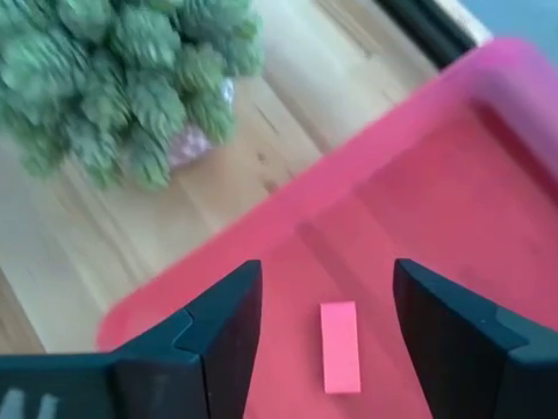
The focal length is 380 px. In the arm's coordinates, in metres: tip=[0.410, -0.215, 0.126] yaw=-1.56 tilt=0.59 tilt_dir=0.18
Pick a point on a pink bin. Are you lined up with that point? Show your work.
Pink bin: at (489, 185)
Where the gripper would land: (336, 285)
Gap right in the picture ≈ 0.100 m
Gap up in the picture ≈ 0.062 m
Picture right, in the arm's axes = (cos(yaw), sin(yaw)) = (cos(-1.56), sin(-1.56)) = (0.011, -1.000)
Picture up, in the arm's axes = (-sin(yaw), cos(yaw)) = (1.000, 0.011)
Move = gap right * picture right + gap up * picture up = 0.100 * (0.011, -1.000) + 0.062 * (1.000, 0.011) = (0.063, -0.099) m
New position = tip + move = (0.410, -0.215) + (0.063, -0.099) = (0.473, -0.314) m
Length of the move = sqrt(0.063^2 + (-0.099)^2) = 0.117 m
Lined up (within 0.02 m)? 0.117 >= 0.02, so no
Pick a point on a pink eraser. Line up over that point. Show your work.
Pink eraser: at (342, 382)
Where the gripper would land: (336, 285)
Gap right in the picture ≈ 0.002 m
Gap up in the picture ≈ -0.056 m
Picture right, in the arm's axes = (cos(yaw), sin(yaw)) = (cos(-1.56), sin(-1.56)) = (0.011, -1.000)
Picture up, in the arm's axes = (-sin(yaw), cos(yaw)) = (1.000, 0.011)
Move = gap right * picture right + gap up * picture up = 0.002 * (0.011, -1.000) + (-0.056) * (1.000, 0.011) = (-0.056, -0.003) m
New position = tip + move = (0.410, -0.215) + (-0.056, -0.003) = (0.354, -0.218) m
Length of the move = sqrt((-0.056)^2 + (-0.003)^2) = 0.056 m
Lined up already (within 0.02 m)? 0.056 >= 0.02, so no
